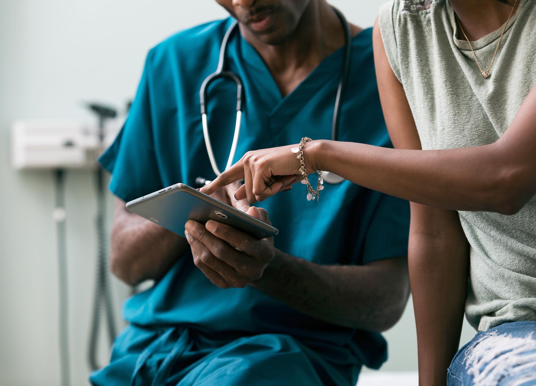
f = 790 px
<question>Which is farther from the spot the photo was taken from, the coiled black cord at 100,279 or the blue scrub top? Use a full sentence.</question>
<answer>Between the coiled black cord at 100,279 and the blue scrub top, the object deeper in the scene is the coiled black cord.</answer>
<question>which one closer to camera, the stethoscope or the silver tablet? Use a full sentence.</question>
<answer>Comparing the stethoscope with the silver tablet, the nearer to the camera is the silver tablet.</answer>
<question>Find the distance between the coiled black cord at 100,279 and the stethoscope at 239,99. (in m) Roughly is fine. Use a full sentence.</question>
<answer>The segment joining the coiled black cord at 100,279 and the stethoscope at 239,99 has a length of 0.8 meters.</answer>
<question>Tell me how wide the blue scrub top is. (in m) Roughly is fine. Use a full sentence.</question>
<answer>The width across the blue scrub top works out to 0.6 meters.</answer>
